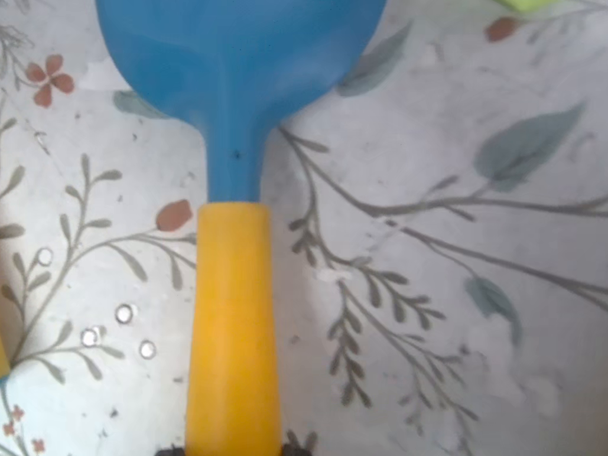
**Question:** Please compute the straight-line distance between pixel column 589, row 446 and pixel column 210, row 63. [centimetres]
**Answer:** The distance is about 13.3 centimetres.

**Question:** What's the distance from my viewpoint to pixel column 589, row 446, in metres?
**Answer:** It's 0.117 metres away.

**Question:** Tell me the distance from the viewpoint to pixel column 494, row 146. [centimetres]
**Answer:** That's 11.9 centimetres.

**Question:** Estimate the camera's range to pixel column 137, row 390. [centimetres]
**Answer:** About 10.7 centimetres.

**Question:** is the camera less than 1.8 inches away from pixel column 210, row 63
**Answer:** no

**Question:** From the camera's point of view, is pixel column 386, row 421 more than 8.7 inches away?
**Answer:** no

